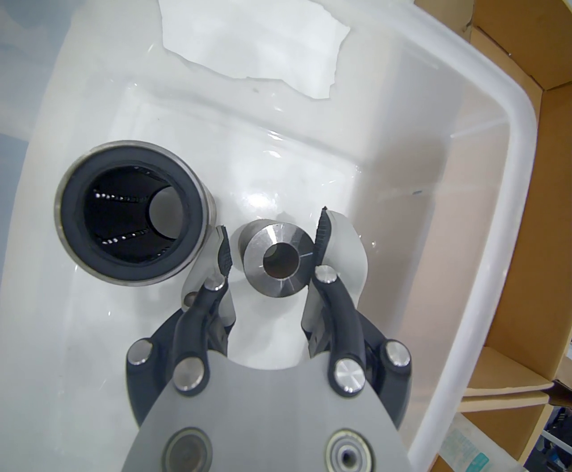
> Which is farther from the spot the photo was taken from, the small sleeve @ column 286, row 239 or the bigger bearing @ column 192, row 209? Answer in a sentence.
Comparing how far the small sleeve @ column 286, row 239 and the bigger bearing @ column 192, row 209 are from the camera, the farther is the small sleeve.
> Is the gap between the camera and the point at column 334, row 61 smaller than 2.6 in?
No
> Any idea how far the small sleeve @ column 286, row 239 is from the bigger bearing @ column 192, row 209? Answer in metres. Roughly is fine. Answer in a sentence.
The actual distance between the small sleeve @ column 286, row 239 and the bigger bearing @ column 192, row 209 is close to 0.05 m.
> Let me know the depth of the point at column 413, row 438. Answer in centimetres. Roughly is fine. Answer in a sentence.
The distance from the camera to the point at column 413, row 438 is 8 cm.
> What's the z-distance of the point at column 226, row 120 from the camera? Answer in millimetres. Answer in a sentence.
The point at column 226, row 120 appears at a camera distance of 144 mm.
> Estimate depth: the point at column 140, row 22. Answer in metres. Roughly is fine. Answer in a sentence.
From the viewpoint of this photo, the point at column 140, row 22 is 0.08 m away.
